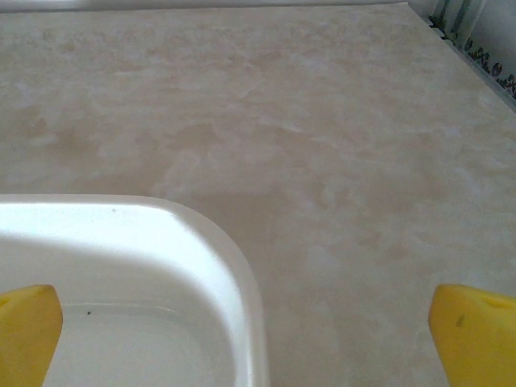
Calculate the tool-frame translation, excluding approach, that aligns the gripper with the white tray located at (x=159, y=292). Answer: 1.6 in left; 2.2 in down
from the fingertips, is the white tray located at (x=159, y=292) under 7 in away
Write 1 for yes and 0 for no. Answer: 1
